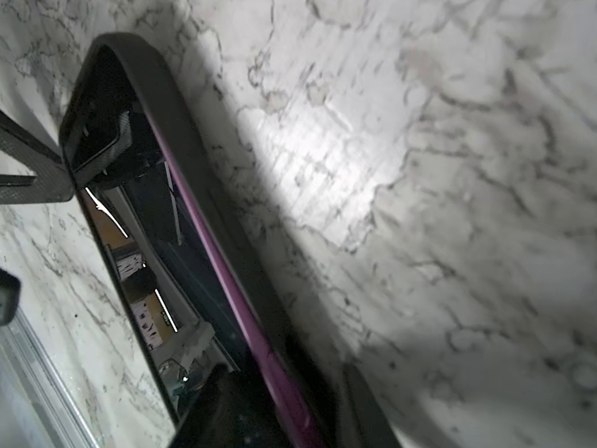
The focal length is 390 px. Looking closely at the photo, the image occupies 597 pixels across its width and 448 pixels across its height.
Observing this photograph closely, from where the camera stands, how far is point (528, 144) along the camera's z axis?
0.064m

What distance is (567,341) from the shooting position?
0.072 meters

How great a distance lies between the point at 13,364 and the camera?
0.953 feet

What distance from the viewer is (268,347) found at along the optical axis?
96mm

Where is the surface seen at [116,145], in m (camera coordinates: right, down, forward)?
(-0.058, -0.024, 0.118)

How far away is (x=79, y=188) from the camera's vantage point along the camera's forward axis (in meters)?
0.139

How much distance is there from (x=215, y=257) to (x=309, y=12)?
0.188ft

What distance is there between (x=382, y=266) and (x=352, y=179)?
0.019m

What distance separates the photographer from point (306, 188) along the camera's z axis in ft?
0.304

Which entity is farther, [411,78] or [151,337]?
[151,337]

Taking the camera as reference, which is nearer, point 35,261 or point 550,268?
point 550,268

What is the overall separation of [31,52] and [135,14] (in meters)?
0.077

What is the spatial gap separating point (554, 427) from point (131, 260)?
114 mm

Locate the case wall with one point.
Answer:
[184,124]

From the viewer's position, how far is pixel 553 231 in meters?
0.067

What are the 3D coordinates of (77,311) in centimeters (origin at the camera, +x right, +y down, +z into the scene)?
(-11.2, 4.0, 19.8)

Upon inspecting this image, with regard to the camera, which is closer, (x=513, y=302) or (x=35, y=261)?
(x=513, y=302)

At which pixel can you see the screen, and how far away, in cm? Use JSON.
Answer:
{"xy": [166, 248], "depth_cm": 11.4}

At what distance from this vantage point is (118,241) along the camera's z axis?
129 mm
